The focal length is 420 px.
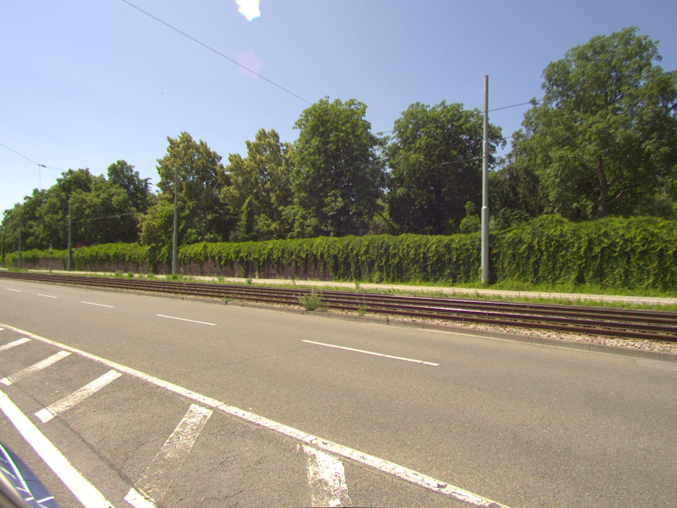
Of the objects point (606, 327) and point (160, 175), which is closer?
point (606, 327)

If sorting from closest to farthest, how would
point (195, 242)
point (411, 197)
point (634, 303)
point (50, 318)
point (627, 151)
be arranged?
point (50, 318) → point (634, 303) → point (627, 151) → point (411, 197) → point (195, 242)

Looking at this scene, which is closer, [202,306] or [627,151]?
[202,306]

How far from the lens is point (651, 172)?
24483mm

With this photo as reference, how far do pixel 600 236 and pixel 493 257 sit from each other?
15.5 feet

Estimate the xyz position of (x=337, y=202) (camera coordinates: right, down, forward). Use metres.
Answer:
(-0.07, -3.69, 31.02)

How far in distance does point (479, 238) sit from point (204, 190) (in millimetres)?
33206

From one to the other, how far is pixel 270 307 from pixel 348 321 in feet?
12.7

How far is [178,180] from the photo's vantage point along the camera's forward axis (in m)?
46.8

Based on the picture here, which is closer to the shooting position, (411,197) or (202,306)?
(202,306)

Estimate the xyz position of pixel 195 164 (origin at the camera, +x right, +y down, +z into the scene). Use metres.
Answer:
(-15.62, -9.58, 46.43)

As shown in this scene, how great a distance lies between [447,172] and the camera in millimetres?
30938

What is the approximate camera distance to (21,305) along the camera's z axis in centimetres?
1520

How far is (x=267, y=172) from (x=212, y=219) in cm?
831

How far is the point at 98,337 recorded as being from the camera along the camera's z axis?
844cm

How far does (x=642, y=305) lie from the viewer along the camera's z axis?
507 inches

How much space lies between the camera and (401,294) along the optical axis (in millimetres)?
18785

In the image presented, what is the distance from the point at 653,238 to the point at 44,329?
2048 centimetres

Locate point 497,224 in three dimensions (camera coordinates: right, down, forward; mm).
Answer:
(15291, -2726, 40175)

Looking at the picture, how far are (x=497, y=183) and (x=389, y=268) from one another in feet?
68.9

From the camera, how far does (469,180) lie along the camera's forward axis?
3145 cm

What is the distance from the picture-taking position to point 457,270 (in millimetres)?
22332

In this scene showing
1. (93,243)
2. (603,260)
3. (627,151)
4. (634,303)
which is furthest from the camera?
(93,243)
